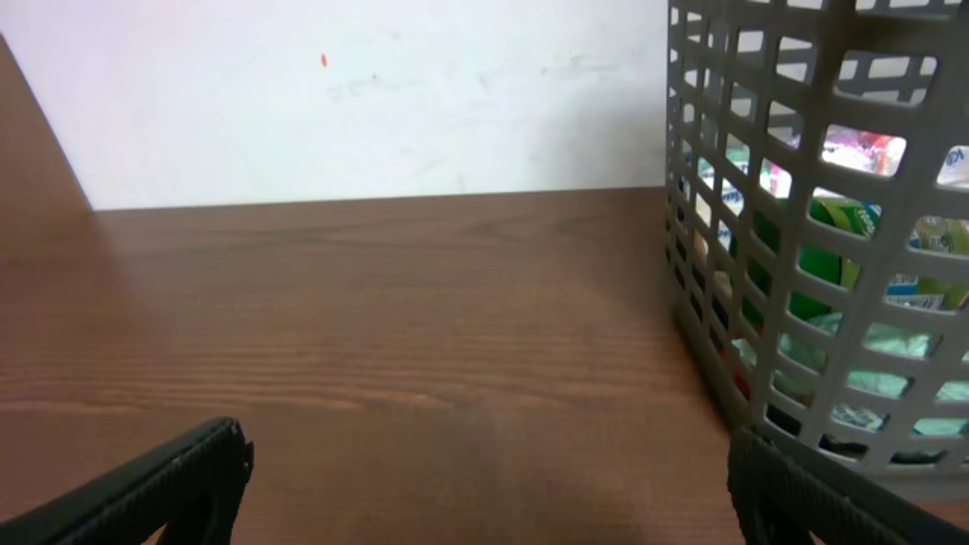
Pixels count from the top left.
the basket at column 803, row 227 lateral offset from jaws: 120 millimeters right.
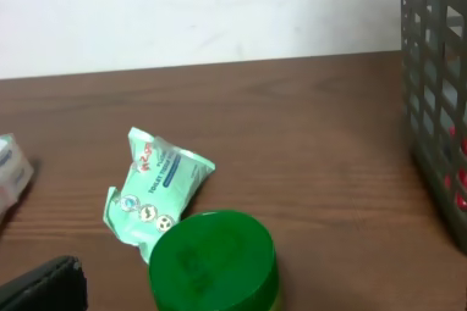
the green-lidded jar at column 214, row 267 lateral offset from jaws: 29 millimeters left.
